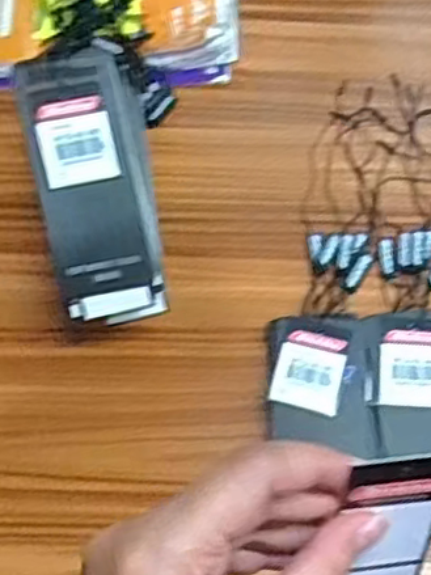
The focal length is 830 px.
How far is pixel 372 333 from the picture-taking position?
0.448 meters

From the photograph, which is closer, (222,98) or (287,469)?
(287,469)

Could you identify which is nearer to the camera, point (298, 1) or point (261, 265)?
point (261, 265)

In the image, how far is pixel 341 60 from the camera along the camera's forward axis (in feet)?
1.882

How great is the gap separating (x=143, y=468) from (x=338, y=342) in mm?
126

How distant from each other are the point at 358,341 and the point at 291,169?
0.139 metres

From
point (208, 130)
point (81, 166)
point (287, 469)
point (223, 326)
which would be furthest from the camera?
point (208, 130)

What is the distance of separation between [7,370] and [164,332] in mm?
91

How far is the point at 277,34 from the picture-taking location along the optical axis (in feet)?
1.933

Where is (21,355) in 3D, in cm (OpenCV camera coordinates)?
(-11.0, 4.0, 48.9)

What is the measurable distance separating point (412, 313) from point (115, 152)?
18.0 cm

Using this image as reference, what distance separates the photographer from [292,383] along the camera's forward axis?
44.1cm

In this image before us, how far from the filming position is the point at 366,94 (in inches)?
21.82

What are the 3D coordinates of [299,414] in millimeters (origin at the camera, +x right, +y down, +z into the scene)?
(45, 68, 435)

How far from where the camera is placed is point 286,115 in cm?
55.3

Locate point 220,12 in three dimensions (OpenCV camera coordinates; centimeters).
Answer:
(0.5, -18.7, 58.2)

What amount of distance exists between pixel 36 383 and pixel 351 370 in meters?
0.179

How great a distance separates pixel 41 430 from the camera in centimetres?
46.4

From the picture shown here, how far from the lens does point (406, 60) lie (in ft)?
1.862

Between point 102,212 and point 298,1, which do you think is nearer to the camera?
point 102,212

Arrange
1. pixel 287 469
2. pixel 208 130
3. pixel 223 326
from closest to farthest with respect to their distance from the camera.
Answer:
1. pixel 287 469
2. pixel 223 326
3. pixel 208 130

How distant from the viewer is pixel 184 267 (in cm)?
50.4

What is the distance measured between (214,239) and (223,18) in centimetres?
16.7
